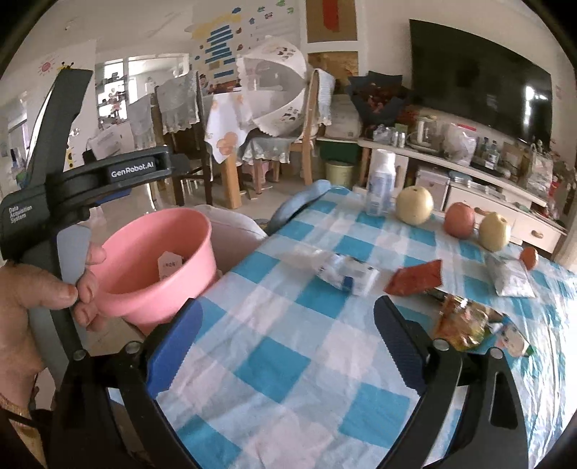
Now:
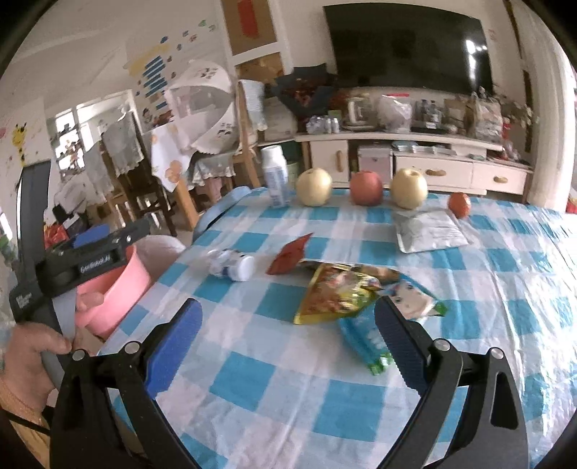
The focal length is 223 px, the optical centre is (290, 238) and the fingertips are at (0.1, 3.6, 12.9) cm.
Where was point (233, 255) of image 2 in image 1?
[353, 263]
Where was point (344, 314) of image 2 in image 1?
[468, 348]
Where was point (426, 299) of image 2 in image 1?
[524, 342]
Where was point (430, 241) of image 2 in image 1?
[514, 288]
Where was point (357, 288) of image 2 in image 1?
[482, 325]
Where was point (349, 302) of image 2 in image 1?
[474, 337]
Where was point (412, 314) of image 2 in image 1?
[516, 353]
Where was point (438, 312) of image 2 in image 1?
[527, 354]
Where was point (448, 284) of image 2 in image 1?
[524, 330]
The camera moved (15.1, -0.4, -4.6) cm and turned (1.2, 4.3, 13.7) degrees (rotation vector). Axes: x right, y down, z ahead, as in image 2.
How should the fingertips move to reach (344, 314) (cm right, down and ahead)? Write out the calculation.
Same point in image 1: (468, 348)
Lens distortion: too large to triangulate
Depth by eye ~ 22.5 cm
Right of the camera ~ 5.9 cm
Down from the camera ~ 8.1 cm
Offset = (right, down, depth) - fingertips = (5.9, 8.1, 22.5) - (0.1, 3.6, 12.9) = (5.8, 4.5, 9.6) cm
Between the fingers? no
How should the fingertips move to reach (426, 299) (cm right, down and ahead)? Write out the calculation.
Same point in image 1: (524, 342)
Lens distortion: too large to triangulate
Depth by eye ~ 18.8 cm
Right of the camera ~ 13.8 cm
Down from the camera ~ 6.2 cm
Offset = (right, down, depth) - fingertips = (13.8, 6.2, 18.8) - (0.1, 3.6, 12.9) = (13.7, 2.6, 5.9) cm
Between the fingers? no
